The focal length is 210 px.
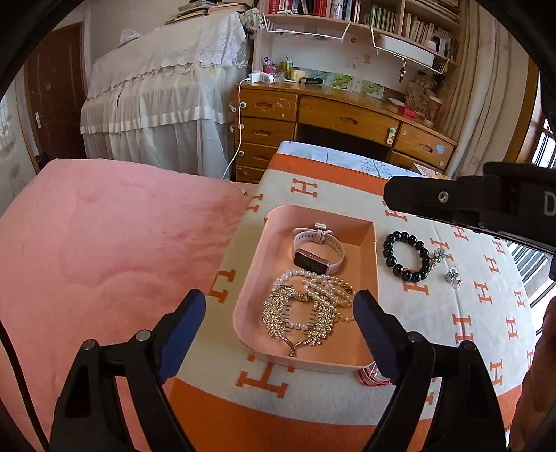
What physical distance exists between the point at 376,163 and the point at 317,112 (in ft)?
1.885

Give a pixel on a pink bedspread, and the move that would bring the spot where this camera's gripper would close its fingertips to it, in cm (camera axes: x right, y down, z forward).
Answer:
(104, 261), offset (-40.6, 2.5, 25.2)

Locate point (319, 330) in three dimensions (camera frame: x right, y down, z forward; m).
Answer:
(0.042, 0.093, 0.194)

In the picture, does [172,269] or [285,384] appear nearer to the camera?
[285,384]

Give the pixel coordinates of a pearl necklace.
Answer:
(325, 283)

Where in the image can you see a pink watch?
(318, 254)

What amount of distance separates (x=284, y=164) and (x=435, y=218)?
0.375 meters

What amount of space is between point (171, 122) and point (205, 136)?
24.2 cm

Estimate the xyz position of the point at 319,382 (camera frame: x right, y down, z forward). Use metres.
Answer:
(0.041, 0.139, 0.167)

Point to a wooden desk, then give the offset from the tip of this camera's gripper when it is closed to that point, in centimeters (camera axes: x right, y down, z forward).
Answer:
(348,118), offset (33.7, -59.1, 73.5)

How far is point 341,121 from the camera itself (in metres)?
0.885

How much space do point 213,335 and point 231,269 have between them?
83 mm

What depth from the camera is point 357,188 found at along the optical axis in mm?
389

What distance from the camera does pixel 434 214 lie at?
78 mm

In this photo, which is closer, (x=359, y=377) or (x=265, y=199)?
(x=359, y=377)

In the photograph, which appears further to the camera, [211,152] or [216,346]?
[211,152]

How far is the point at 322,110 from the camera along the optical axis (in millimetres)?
875

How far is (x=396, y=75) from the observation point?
94.9 centimetres

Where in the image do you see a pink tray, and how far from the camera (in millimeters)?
(243, 303), 193 millimeters

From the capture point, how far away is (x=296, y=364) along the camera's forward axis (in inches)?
6.34

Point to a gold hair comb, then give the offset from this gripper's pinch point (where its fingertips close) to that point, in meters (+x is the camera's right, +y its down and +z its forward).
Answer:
[299,318], offset (0.024, 0.051, 0.080)

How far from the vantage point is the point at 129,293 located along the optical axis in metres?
0.342

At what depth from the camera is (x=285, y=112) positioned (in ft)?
3.050
